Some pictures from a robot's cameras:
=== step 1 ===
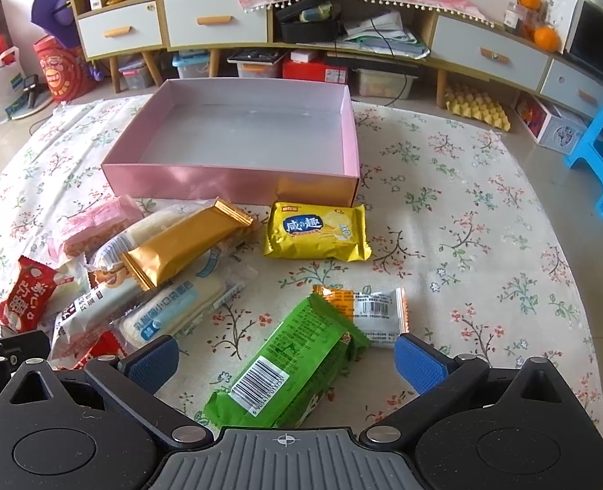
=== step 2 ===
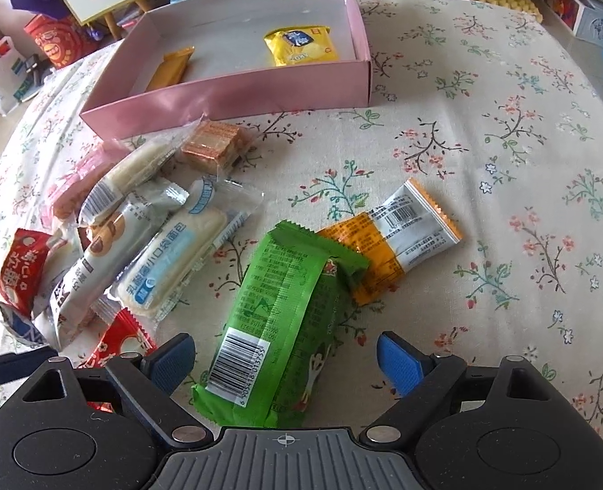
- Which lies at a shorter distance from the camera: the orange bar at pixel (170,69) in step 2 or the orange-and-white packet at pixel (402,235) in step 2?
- the orange-and-white packet
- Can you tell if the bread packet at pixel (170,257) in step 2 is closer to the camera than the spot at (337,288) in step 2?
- no
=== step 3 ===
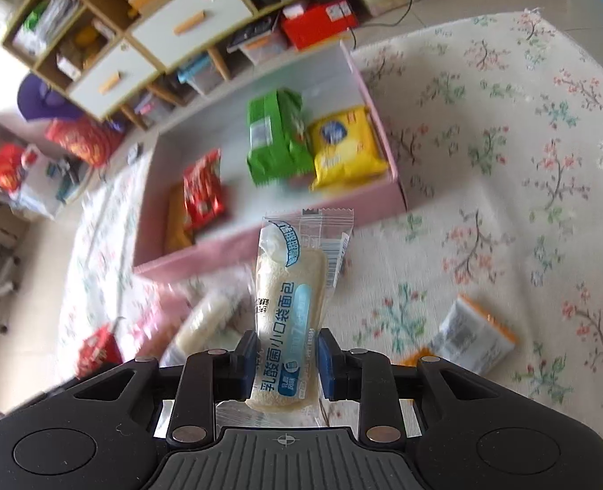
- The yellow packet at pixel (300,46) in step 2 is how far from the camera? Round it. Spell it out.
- twenty-five centimetres
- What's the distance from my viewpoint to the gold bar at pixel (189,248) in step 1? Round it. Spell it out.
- twenty-three centimetres
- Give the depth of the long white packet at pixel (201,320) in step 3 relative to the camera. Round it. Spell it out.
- twenty-five centimetres
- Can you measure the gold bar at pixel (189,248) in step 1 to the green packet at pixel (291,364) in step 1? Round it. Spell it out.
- eleven centimetres
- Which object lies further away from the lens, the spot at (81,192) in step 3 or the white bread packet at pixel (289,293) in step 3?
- the spot at (81,192) in step 3
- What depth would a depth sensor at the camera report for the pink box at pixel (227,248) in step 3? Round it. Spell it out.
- twenty-six centimetres
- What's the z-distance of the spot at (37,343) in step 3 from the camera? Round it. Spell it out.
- one hundred thirteen centimetres
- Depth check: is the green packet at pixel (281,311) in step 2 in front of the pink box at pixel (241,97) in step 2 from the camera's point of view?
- yes
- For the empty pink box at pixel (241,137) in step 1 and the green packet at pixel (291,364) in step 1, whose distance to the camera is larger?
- the empty pink box
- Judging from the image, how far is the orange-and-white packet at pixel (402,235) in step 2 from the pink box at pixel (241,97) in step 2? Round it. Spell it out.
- sixteen centimetres
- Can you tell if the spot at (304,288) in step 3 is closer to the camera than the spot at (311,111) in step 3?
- yes
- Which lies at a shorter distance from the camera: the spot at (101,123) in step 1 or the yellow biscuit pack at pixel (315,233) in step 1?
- the yellow biscuit pack at pixel (315,233) in step 1
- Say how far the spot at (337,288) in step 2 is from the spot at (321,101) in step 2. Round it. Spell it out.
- fifteen centimetres
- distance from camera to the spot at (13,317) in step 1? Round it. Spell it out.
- eighteen centimetres
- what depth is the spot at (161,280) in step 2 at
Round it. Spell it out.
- eighteen centimetres
